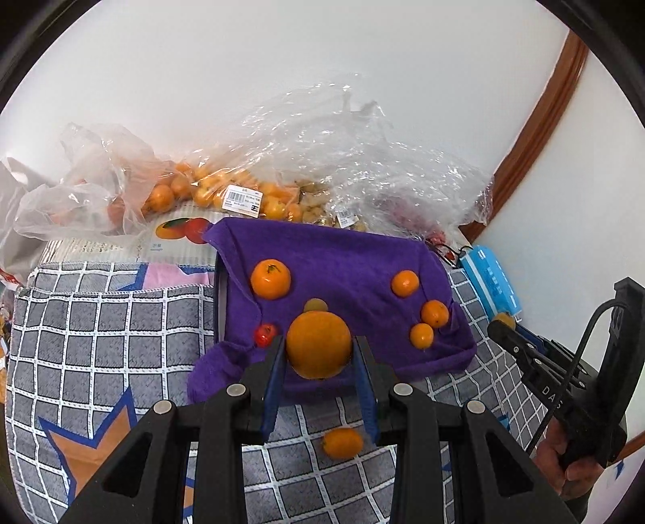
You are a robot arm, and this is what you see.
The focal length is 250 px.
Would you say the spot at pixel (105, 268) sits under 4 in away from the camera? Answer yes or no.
No.

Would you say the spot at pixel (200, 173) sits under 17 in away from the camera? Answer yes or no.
Yes.

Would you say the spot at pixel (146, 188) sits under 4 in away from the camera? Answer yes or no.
No.

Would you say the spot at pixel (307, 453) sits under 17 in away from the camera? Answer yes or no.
Yes.

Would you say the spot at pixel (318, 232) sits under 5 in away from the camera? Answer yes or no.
No.

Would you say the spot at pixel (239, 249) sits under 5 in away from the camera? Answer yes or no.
No.

